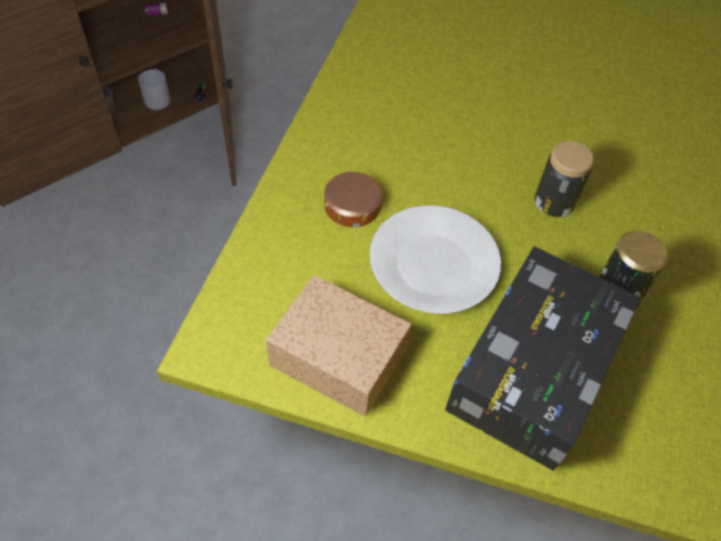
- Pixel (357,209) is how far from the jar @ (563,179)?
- approx. 298 mm
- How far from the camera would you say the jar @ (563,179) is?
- approx. 1041 mm
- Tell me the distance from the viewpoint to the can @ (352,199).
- approx. 1072 mm
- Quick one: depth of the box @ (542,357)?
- approx. 876 mm
